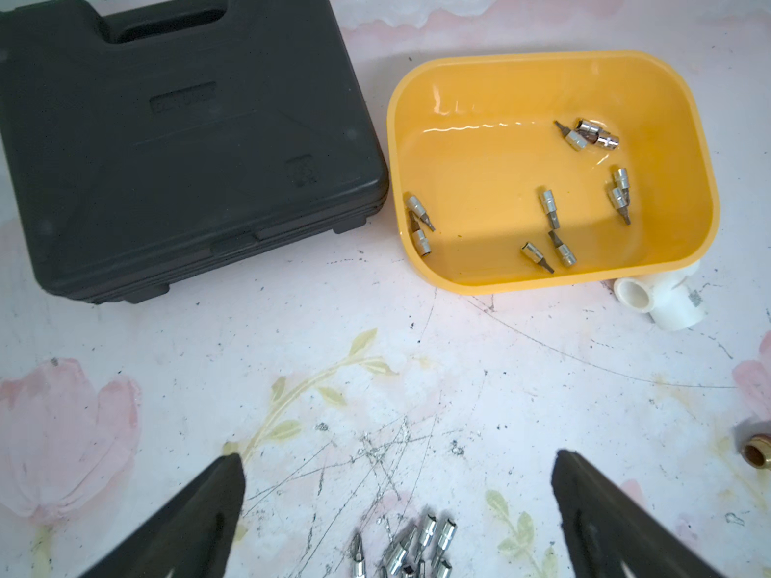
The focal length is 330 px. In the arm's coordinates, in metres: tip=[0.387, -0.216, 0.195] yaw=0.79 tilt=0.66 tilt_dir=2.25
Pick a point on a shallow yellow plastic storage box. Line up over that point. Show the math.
Shallow yellow plastic storage box: at (477, 148)
Going straight down, the gripper lands at: (379, 396)
Gap right in the picture ≈ 0.087 m
Gap up in the picture ≈ 0.203 m
Picture right, in the arm's axes = (cos(yaw), sin(yaw)) = (cos(0.79), sin(0.79)) = (0.704, 0.710)
Picture up, in the arm's axes = (-sin(yaw), cos(yaw)) = (-0.710, 0.704)
Move = gap right × picture right + gap up × picture up = 0.087 × (0.704, 0.710) + 0.203 × (-0.710, 0.704) = (-0.083, 0.205) m
New position = tip + move = (0.387, -0.216) + (-0.083, 0.205) = (0.304, -0.011) m
Length of the move = √((-0.083)² + 0.205²) = 0.221 m
Lined up before moving (within 0.02 m)? 0.221 ≥ 0.02, so no
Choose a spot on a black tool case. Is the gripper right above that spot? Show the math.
Black tool case: at (190, 139)
Going straight down, the gripper lands at: (379, 396)
Gap right in the picture ≈ -0.127 m
Gap up in the picture ≈ 0.160 m
Picture right, in the arm's axes = (cos(yaw), sin(yaw)) = (cos(0.79), sin(0.79)) = (0.704, 0.710)
Picture up, in the arm's axes = (-sin(yaw), cos(yaw)) = (-0.710, 0.704)
Move = gap right × picture right + gap up × picture up = -0.127 × (0.704, 0.710) + 0.160 × (-0.710, 0.704) = (-0.203, 0.022) m
New position = tip + move = (0.387, -0.216) + (-0.203, 0.022) = (0.184, -0.194) m
Length of the move = √((-0.203)² + 0.022²) = 0.204 m
Lined up (within 0.02 m)? 0.204 ≥ 0.02, so no
